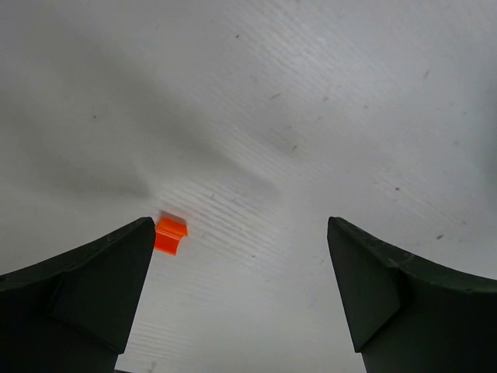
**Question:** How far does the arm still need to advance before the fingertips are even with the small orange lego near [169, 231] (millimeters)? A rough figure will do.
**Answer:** roughly 9 mm

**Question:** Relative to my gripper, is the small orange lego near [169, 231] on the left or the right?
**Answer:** left

